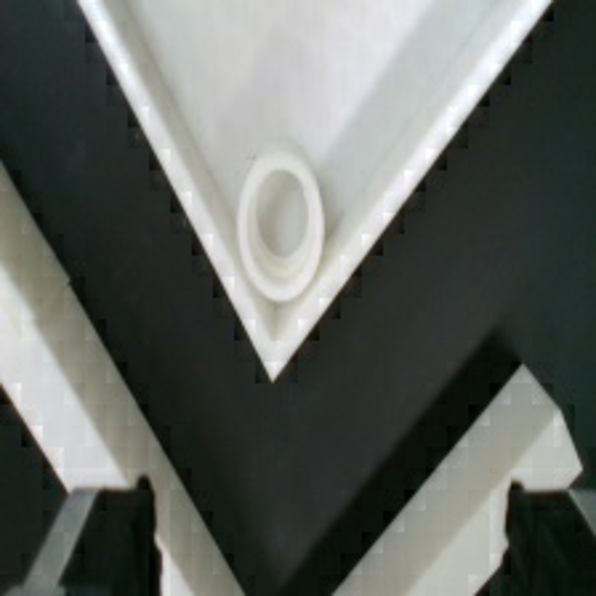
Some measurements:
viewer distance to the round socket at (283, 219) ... 18.5 cm
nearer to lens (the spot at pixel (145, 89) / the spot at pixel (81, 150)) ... The spot at pixel (145, 89)
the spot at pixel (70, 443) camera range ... 16.7 cm
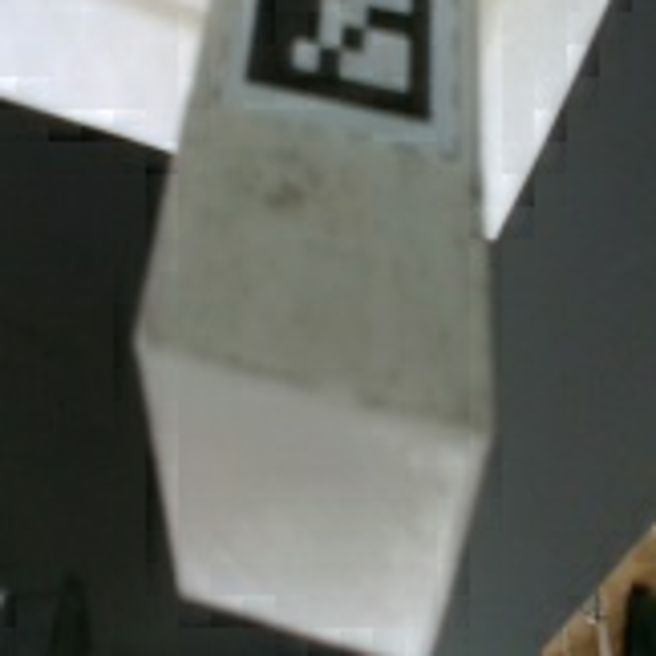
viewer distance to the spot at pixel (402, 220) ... 6.3 cm
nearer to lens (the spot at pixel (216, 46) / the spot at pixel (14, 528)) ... The spot at pixel (216, 46)
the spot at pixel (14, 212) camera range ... 19.1 cm
